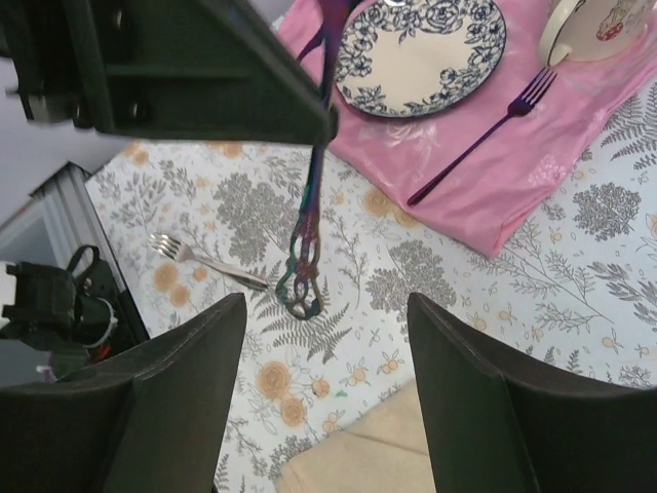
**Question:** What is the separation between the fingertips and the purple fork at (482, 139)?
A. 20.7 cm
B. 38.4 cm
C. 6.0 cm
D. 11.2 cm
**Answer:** B

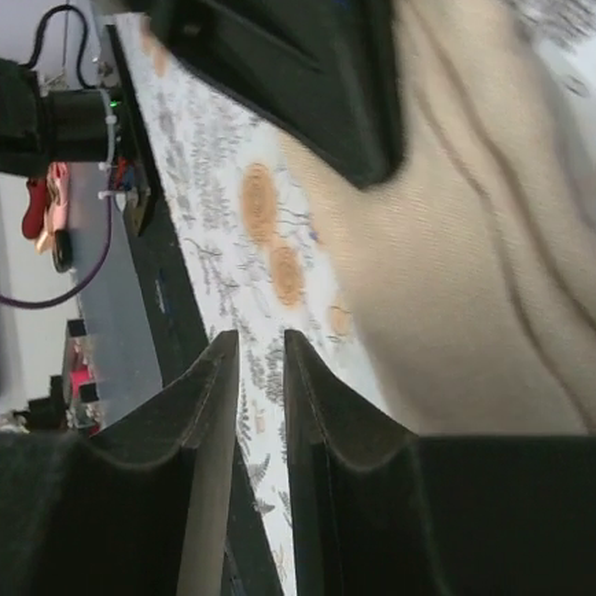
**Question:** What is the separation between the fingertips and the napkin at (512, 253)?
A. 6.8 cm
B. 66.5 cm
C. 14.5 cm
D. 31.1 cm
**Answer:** A

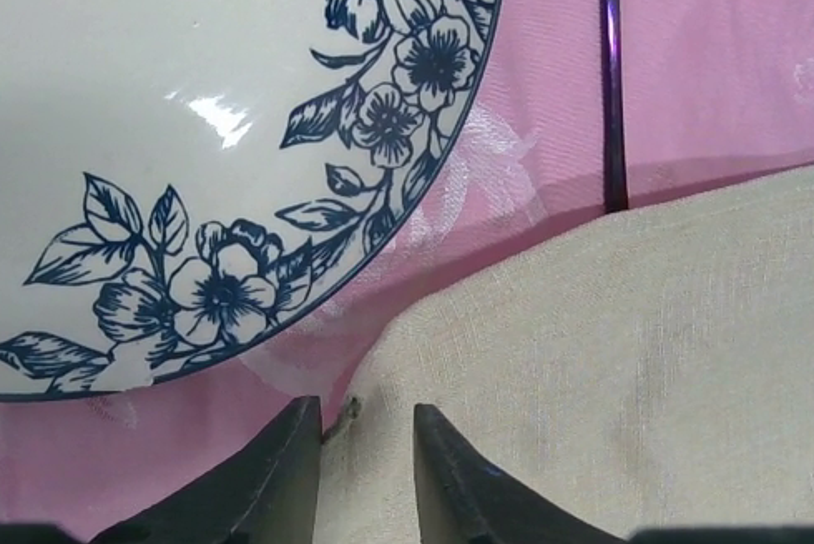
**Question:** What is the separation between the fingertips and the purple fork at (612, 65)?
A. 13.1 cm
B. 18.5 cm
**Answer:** A

